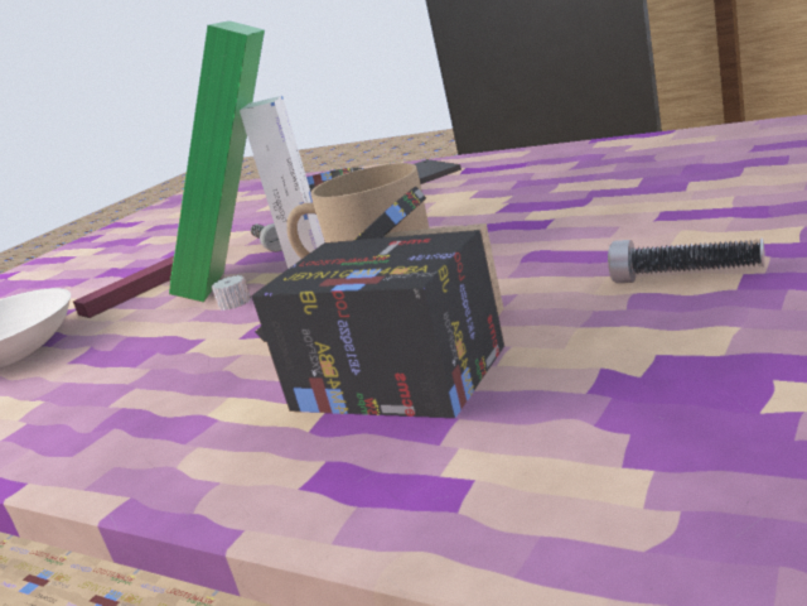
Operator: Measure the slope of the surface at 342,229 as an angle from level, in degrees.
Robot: 89
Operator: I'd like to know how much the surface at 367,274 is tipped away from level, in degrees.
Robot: 0
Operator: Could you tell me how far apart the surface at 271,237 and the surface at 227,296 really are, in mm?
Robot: 152
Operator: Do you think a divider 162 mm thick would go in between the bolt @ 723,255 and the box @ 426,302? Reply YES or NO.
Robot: NO
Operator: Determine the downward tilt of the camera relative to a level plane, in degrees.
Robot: 21
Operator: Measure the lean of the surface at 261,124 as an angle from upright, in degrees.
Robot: 0
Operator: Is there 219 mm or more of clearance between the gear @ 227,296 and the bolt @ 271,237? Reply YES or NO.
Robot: NO
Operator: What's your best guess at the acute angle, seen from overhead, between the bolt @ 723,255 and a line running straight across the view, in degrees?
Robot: 25
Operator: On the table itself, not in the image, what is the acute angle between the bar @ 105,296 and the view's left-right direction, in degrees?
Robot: 47
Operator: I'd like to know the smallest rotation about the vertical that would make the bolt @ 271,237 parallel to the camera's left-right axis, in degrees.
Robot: 60
